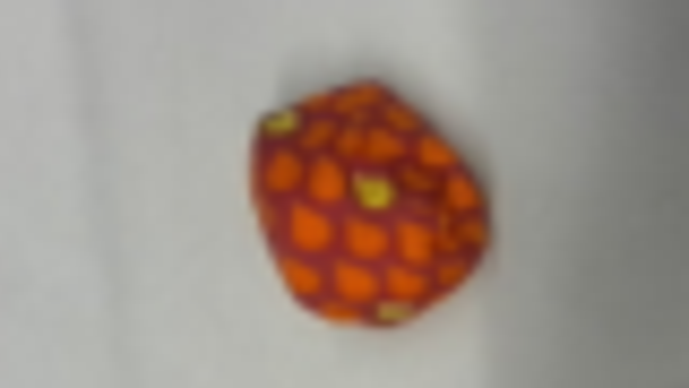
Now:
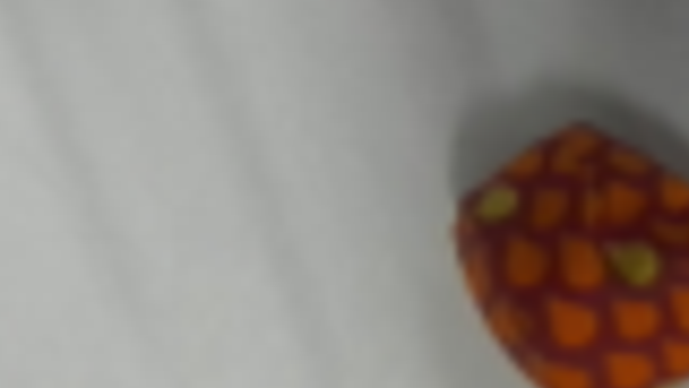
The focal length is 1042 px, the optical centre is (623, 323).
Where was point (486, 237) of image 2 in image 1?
[264, 147]
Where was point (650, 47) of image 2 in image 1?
[452, 37]
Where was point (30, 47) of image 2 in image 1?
out of view
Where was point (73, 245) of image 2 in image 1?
out of view
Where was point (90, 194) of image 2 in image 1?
out of view
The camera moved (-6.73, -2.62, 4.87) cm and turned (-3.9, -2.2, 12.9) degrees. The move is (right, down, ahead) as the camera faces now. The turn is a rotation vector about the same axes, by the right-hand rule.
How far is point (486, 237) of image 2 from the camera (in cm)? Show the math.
Same point in image 1: (264, 147)
Lens distortion: small
With the camera's turn undone = (264, 147) rotated by (3.9, 2.2, -12.9) degrees = (266, 157)
Shift in x = 266 - 486 = -220 px
Pixels from centre = 266 - 623 = -357 px
Depth = (focal length × move right - pixels from centre × move ahead) / shift = (1042 × (-6.73) - (-357) × 4.87) / (-220) = (-7012.66 - (-1738.59)) / (-220) = -5274.07 / (-220) = 24.0 cm
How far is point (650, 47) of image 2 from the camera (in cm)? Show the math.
Same point in image 1: (452, 37)
Lens distortion: small
With the camera's turn undone = (452, 37) rotated by (3.9, 2.2, -12.9) degrees = (421, 4)
Shift in x = 421 - 650 = -229 px
Pixels from centre = 421 - 623 = -202 px
Depth = (focal length × move right - pixels from centre × move ahead) / shift = (1042 × (-6.73) - (-202) × 4.87) / (-229) = (-7012.66 - (-983.74)) / (-229) = -6028.92 / (-229) = 26.3 cm
